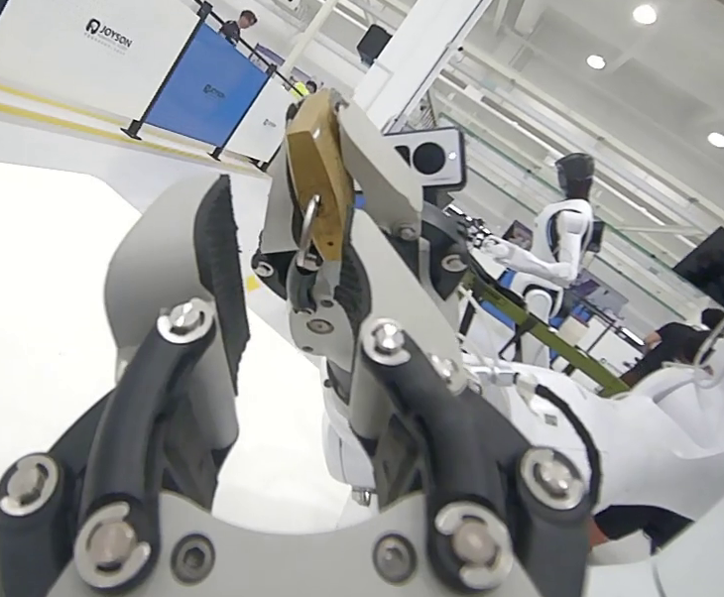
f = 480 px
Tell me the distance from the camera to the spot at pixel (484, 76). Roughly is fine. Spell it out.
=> Seven hundred twenty-two centimetres.
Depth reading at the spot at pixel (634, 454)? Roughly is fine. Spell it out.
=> Forty-three centimetres.
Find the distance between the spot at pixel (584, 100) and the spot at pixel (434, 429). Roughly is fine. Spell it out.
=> Eight hundred forty-two centimetres.
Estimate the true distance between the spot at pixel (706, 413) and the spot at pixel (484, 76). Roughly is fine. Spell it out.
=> Seven hundred eighty-three centimetres.
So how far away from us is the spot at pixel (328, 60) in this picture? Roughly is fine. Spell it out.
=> Six hundred sixty-one centimetres.
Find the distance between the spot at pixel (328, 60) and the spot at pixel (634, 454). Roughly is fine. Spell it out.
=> Seven hundred twenty centimetres.
